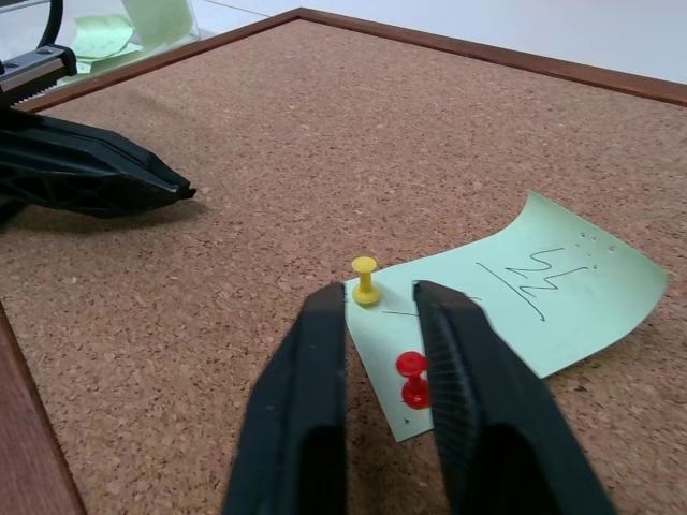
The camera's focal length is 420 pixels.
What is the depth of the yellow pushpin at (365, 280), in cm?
12.0
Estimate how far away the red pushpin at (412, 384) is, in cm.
9.4
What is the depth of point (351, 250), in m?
0.14
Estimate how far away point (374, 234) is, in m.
0.14
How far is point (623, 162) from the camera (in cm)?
15.8
